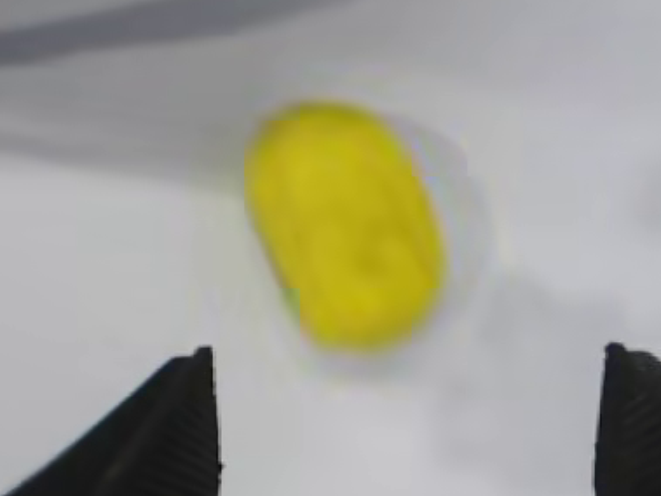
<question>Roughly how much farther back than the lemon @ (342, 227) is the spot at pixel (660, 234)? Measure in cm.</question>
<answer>7.7 cm</answer>
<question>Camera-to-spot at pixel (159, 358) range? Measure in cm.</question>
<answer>24.5 cm</answer>
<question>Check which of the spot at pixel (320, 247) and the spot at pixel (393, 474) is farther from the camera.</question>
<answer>the spot at pixel (393, 474)</answer>
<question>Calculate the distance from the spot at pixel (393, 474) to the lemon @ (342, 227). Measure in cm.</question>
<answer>8.9 cm</answer>
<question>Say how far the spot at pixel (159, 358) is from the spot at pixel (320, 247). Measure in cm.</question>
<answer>6.5 cm</answer>
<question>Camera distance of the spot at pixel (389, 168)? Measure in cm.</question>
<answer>21.7 cm</answer>
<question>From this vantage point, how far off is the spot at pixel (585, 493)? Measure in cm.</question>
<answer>27.4 cm</answer>
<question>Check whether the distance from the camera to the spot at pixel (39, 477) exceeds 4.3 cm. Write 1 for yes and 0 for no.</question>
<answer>1</answer>
